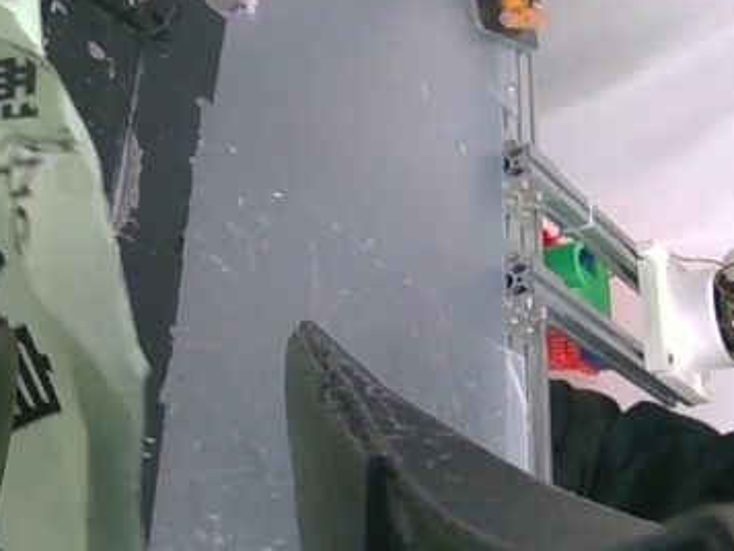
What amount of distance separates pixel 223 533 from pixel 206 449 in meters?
0.045

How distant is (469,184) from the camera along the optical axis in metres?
0.802

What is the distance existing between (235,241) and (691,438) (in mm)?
755

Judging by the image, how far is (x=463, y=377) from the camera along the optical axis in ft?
2.393

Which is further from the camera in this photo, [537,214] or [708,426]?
[708,426]

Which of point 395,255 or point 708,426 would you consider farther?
point 708,426

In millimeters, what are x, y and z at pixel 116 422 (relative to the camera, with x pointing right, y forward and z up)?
(-41, 142, -24)

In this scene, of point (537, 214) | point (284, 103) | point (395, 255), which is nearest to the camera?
point (284, 103)

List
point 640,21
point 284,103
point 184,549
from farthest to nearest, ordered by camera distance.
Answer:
point 640,21, point 284,103, point 184,549

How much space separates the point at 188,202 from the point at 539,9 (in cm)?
54.6

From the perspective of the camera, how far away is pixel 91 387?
14.3 cm

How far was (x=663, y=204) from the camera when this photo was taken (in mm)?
2154

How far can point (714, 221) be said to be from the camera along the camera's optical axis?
2238 mm

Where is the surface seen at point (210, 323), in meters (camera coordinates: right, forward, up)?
(-0.089, 0.498, -0.027)

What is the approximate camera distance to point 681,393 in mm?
1075

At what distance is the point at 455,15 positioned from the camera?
84.6 cm

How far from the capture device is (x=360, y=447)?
0.303ft

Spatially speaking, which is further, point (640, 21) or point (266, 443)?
point (640, 21)

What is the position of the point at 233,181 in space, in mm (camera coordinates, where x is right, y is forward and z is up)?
(-82, 536, 57)

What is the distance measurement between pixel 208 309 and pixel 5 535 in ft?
1.185

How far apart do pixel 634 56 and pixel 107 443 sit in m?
1.585

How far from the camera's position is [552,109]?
5.714 feet

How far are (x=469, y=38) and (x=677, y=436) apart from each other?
538 millimetres
